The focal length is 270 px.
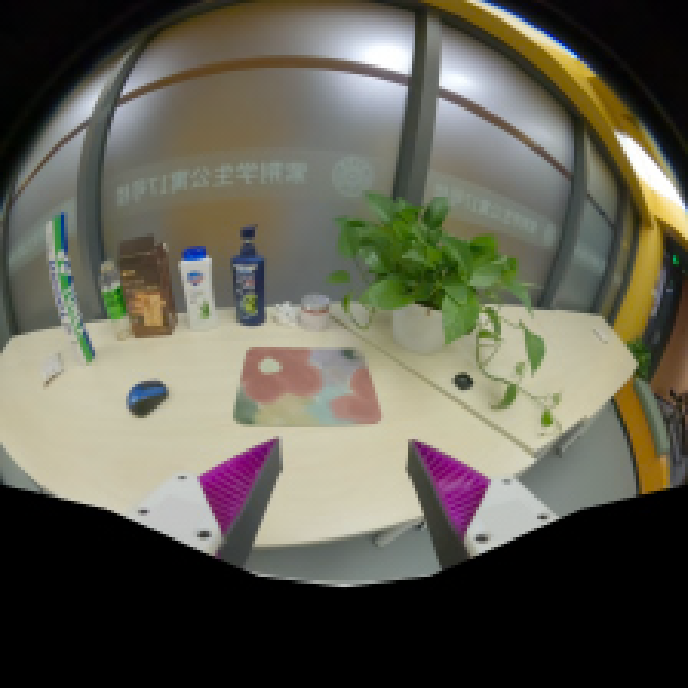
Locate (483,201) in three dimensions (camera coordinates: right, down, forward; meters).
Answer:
(0.499, -0.509, 0.768)

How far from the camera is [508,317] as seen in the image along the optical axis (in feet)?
2.96

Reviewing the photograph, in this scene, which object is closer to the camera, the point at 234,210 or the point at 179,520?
the point at 179,520

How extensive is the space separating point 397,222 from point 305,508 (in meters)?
0.48

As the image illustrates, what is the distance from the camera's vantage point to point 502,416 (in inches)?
19.27

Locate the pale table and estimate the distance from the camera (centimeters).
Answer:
[370,468], 37.7 centimeters

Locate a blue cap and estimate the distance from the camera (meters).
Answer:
[195, 253], 0.498 meters

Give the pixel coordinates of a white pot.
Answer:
(416, 327)

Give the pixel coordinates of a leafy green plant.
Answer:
(437,265)

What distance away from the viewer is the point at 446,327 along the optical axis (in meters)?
0.41

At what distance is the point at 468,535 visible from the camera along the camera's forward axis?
0.06 meters

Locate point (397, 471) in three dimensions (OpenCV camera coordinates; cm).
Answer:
(8.2, 19.8, 37.6)

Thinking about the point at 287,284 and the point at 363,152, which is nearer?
the point at 363,152

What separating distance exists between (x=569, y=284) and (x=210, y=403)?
173.0cm

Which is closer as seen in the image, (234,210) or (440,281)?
(440,281)

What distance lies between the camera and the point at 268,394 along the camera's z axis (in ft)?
1.54

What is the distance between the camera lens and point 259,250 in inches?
28.39

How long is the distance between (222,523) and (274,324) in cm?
61.6

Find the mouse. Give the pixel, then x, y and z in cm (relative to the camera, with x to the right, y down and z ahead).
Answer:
(148, 397), at (-34.6, 9.7, 37.4)

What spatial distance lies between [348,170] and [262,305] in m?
0.44

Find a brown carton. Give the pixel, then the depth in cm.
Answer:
[145, 284], 47.4 cm

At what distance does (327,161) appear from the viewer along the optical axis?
2.001ft

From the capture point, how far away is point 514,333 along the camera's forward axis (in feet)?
2.66
